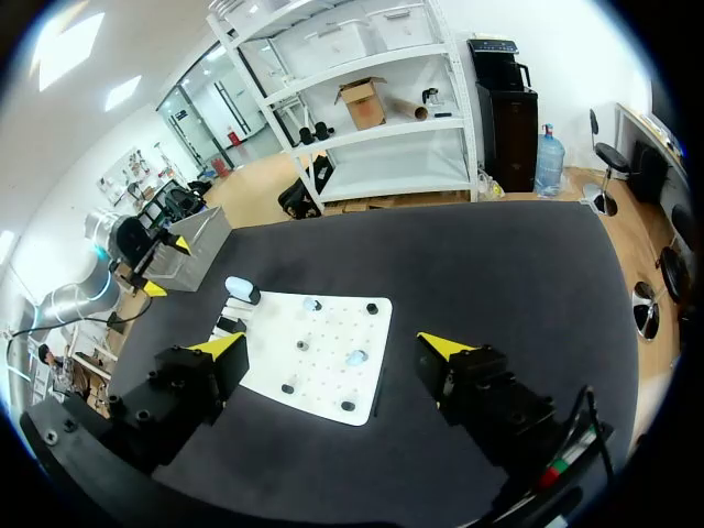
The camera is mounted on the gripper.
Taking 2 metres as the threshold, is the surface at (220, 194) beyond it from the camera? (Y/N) Y
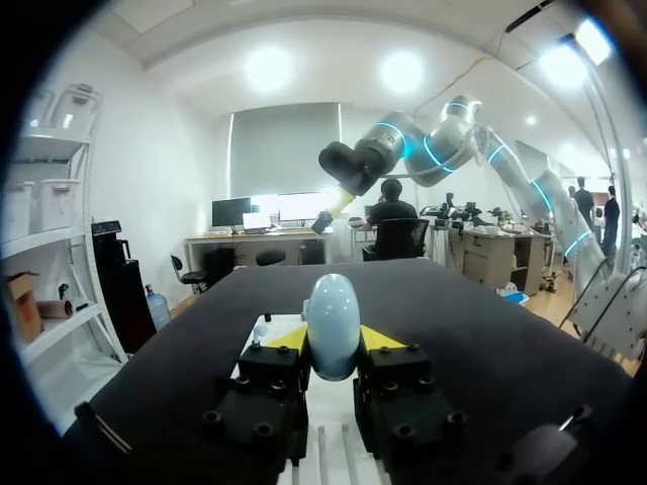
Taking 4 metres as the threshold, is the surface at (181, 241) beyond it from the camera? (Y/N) N
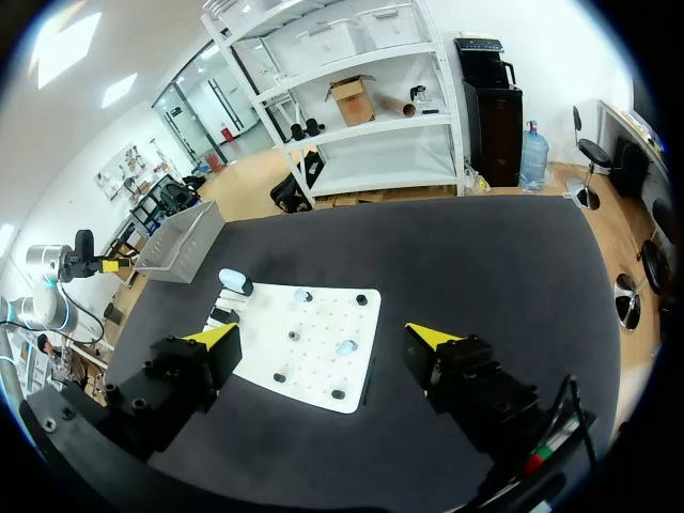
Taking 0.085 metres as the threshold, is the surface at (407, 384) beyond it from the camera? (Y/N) Y
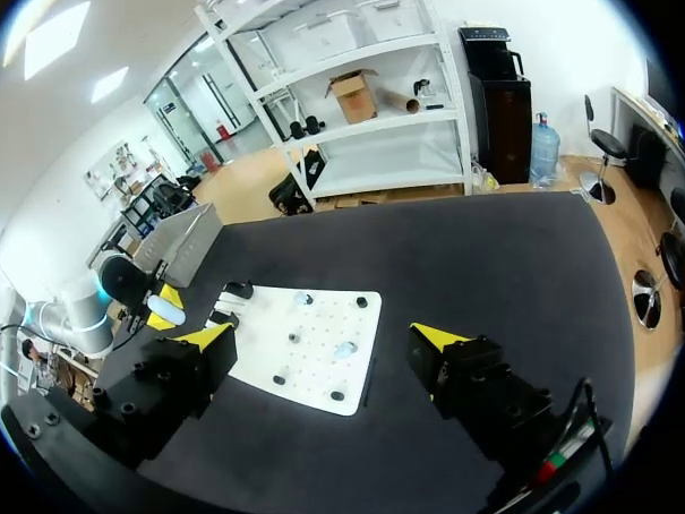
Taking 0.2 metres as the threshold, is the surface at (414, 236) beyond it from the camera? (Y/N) Y
